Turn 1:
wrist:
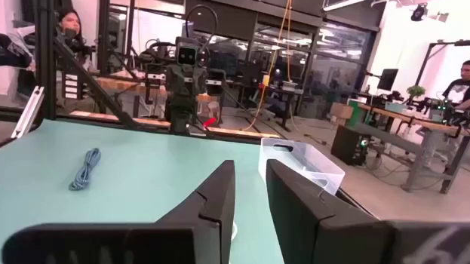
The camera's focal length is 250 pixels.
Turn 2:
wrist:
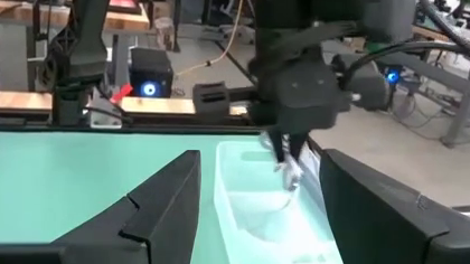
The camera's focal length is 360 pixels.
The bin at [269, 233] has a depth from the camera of 45 centimetres.
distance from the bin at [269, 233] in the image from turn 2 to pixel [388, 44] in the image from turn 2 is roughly 28 centimetres
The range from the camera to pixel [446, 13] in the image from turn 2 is 317 centimetres.
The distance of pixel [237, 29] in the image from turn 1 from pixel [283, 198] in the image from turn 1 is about 457 centimetres.
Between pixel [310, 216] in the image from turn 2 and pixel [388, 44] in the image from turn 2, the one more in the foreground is pixel [388, 44] in the image from turn 2.
